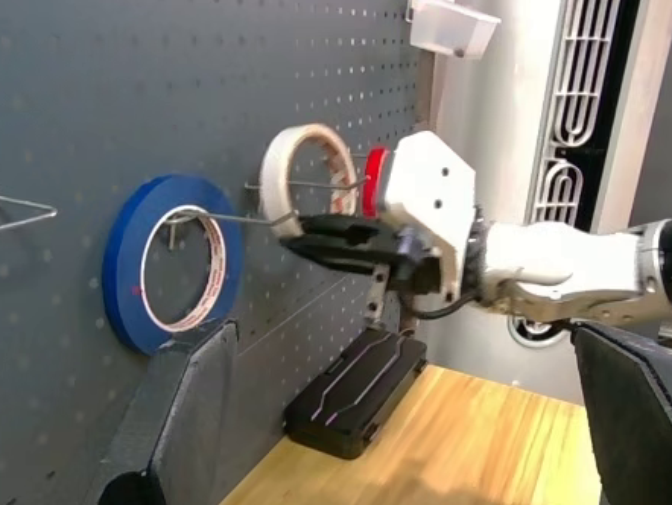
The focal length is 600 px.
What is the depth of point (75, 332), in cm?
32.6
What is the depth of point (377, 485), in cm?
52.8
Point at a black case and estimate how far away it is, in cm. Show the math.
Position in the image: (355, 387)
Endpoints: (327, 368), (389, 416)
Span in pixels = sqrt((389 - 327)**2 + (416 - 368)**2) = 78 px
Real span ~ 8.5 cm
Distance from the camera = focal length * real span / span in pixels = 600 * 8.5 / 78 = 65.4 cm
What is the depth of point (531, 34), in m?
0.799
